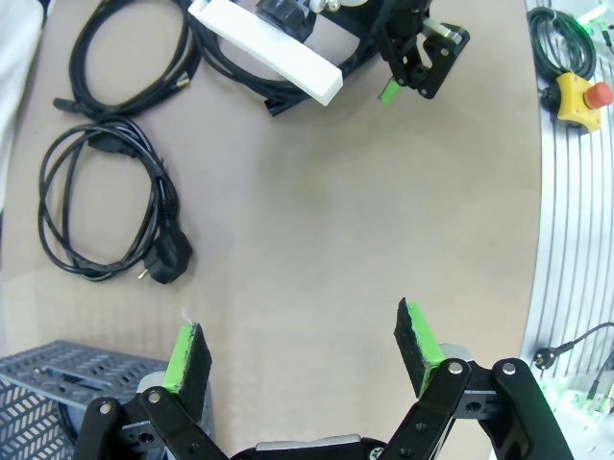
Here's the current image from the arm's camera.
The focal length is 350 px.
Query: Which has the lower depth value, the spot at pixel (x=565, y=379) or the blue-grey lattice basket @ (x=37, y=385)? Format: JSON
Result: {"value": "blue-grey lattice basket @ (x=37, y=385)"}
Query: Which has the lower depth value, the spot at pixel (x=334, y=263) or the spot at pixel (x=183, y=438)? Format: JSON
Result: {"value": "spot at pixel (x=183, y=438)"}
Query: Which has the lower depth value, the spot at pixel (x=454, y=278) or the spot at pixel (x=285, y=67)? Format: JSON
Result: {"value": "spot at pixel (x=285, y=67)"}
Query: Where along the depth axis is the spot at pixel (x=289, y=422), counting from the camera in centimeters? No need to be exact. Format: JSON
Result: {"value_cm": 30}
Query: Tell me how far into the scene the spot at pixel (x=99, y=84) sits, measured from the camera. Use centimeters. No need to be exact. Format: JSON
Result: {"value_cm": 30}
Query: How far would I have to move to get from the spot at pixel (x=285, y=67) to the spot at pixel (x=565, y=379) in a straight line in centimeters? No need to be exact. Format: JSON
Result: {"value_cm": 61}
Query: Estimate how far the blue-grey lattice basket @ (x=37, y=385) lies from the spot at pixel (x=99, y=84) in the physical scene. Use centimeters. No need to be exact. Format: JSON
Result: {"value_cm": 30}
